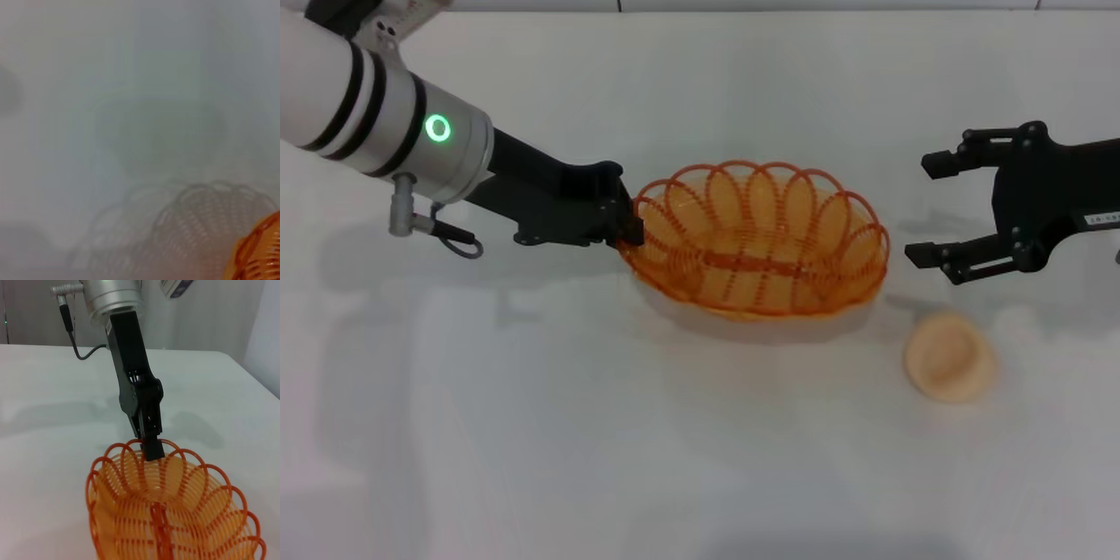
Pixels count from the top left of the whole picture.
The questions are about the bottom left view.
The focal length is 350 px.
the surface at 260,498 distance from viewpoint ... 43.6 cm
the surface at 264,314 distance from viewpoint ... 79.1 cm
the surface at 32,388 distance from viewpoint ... 59.5 cm
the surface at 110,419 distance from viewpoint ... 54.3 cm
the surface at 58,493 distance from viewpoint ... 39.9 cm
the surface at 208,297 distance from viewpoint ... 110.3 cm
